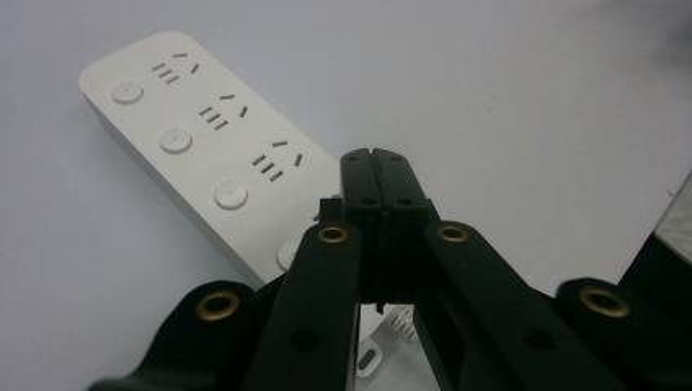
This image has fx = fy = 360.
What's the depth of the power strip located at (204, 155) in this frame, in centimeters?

about 17.2 centimeters

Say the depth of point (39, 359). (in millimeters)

about 150 millimeters

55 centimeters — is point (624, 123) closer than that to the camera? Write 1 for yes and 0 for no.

1

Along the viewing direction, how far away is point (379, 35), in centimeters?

about 28.5 centimeters

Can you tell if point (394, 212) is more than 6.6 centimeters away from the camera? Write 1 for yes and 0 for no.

1

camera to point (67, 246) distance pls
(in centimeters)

about 17.3 centimeters

